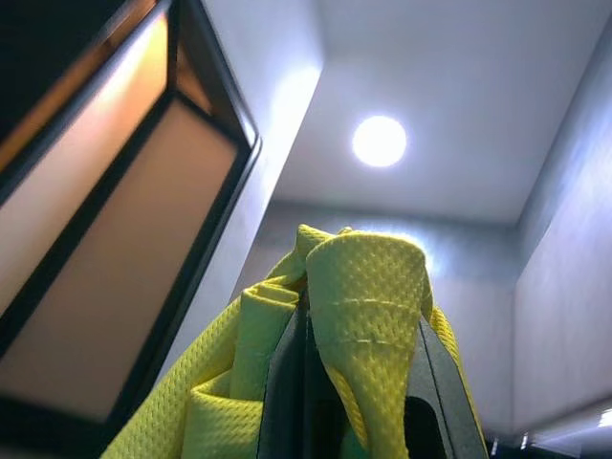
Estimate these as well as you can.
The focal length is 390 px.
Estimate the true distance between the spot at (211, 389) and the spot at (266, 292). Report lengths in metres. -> 0.027 m.
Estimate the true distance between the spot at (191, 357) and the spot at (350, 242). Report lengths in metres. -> 0.059 m.
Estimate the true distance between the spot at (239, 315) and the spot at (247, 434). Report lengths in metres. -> 0.028 m.
